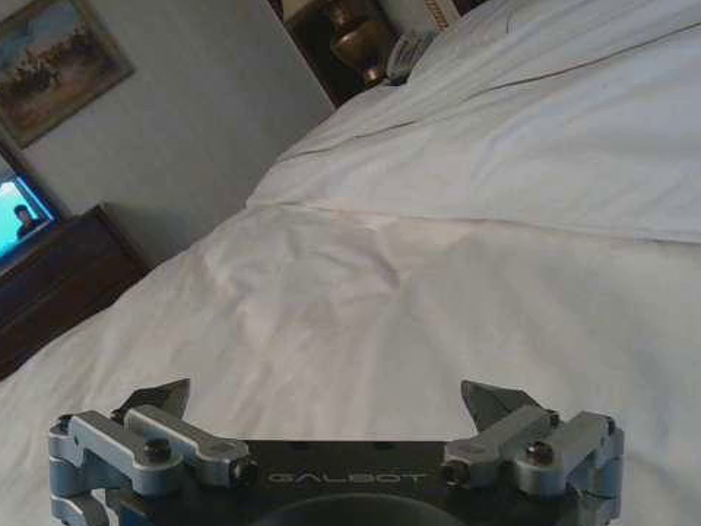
Question: ok so the spot at [193, 214] and the spot at [378, 13], which one is further away from the camera in this shot
Answer: the spot at [193, 214]

Question: Pick the nearer of the spot at [40, 244] and the spot at [637, 301].
Answer: the spot at [637, 301]

Question: Can you measure the spot at [511, 348] to the spot at [378, 13]? Report lengths in millimetres.
Answer: 2360 millimeters

Question: Determine whether the spot at [633, 192] is located at a distance greater than 800 millimeters from the camera.
Answer: nope

